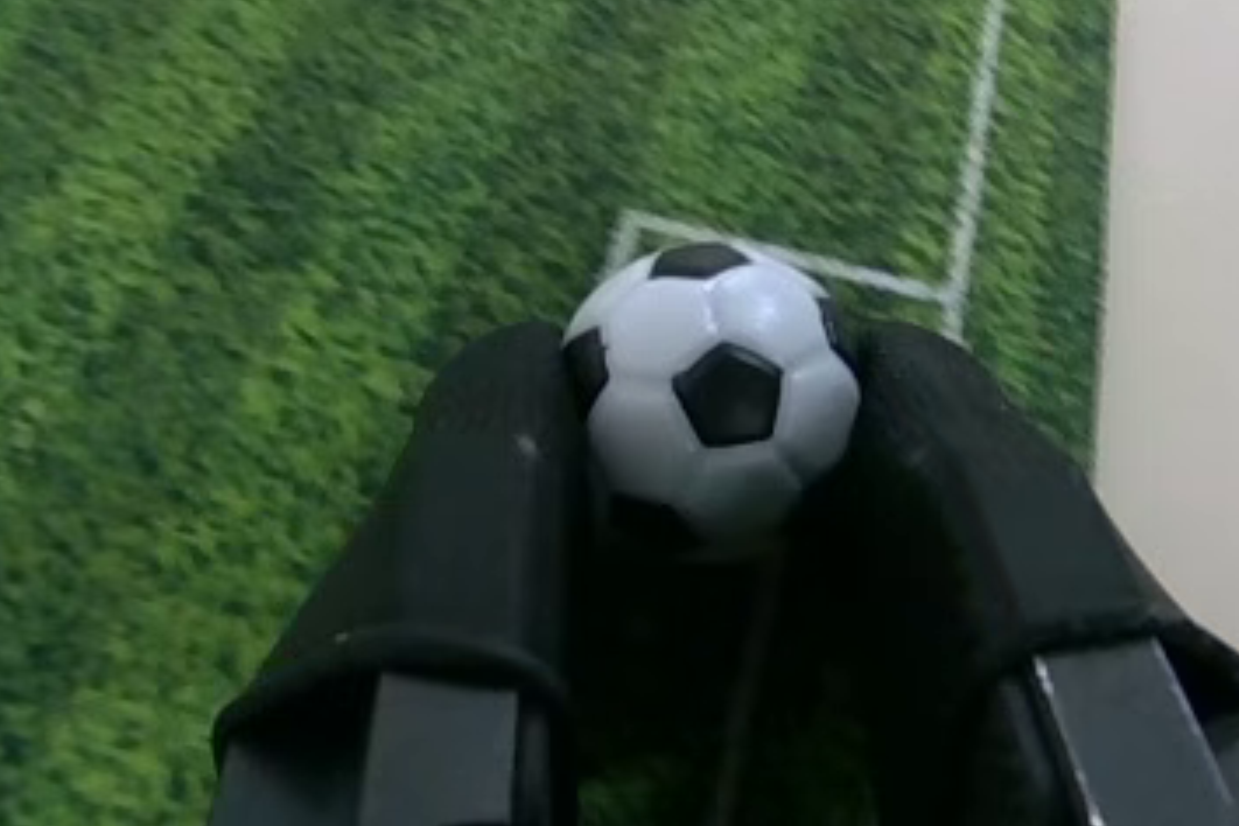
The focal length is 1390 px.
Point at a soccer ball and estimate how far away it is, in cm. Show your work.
Pixel: (701, 383)
Endpoints: (673, 246), (761, 542)
Apparent size = sqrt((761 - 673)^2 + (542 - 246)^2) = 309 px
Actual size: about 2.0 cm
Depth = focal length * actual size / apparent size = 1390 * 2.0 / 309 = 9.0 cm
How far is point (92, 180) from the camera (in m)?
0.127
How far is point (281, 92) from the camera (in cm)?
13.5
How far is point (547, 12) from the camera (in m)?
0.144
